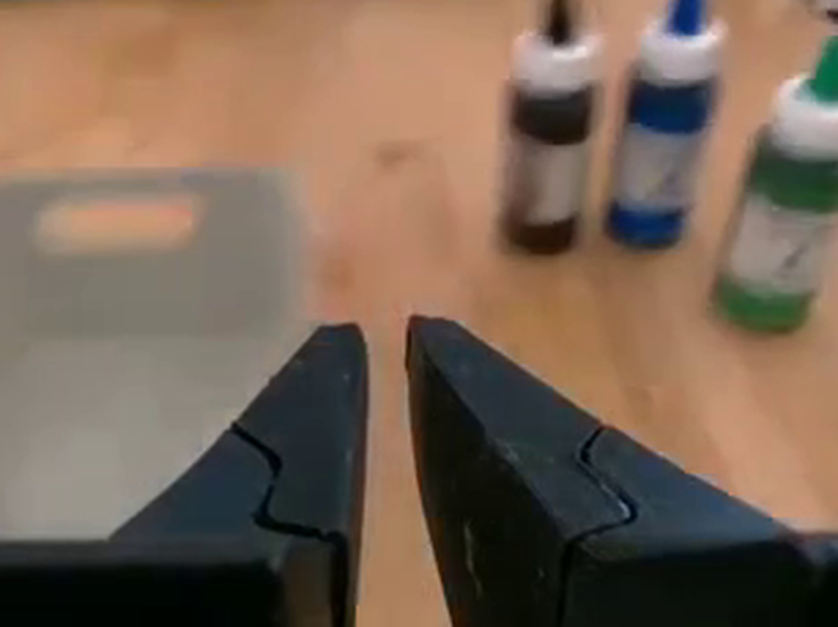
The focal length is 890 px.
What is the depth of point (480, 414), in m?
0.078
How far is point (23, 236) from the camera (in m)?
0.324
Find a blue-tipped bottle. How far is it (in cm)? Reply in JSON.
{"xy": [669, 99], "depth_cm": 32.4}
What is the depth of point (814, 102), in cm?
27.9
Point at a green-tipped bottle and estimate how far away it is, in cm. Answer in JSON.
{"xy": [803, 168], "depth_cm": 28.4}
